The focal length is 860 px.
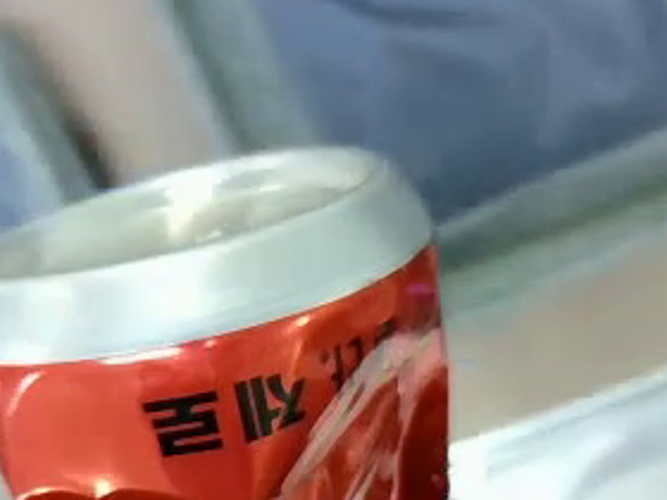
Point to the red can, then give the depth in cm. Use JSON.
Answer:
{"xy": [229, 477], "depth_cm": 8.8}

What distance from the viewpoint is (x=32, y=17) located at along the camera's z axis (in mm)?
441

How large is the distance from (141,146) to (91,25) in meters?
0.07

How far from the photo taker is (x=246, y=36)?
0.44 metres

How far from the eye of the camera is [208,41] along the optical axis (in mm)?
432

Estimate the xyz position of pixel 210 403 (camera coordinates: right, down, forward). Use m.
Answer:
(-0.012, 0.015, 0.086)

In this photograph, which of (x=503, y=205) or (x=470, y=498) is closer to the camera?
(x=503, y=205)

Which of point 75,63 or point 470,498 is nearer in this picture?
point 75,63

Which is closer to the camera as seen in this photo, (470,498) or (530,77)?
(530,77)

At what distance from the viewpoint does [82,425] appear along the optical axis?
0.09 metres

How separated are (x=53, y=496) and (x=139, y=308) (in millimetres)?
25

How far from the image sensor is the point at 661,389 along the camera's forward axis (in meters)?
0.65

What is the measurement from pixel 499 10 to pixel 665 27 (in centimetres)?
9.2

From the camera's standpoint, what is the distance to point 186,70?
438 mm

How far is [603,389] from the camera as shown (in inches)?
19.19

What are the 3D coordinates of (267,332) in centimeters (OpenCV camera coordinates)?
(-0.6, 0.8, 8.6)

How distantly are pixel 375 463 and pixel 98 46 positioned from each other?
1.295ft

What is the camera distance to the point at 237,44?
0.43 metres
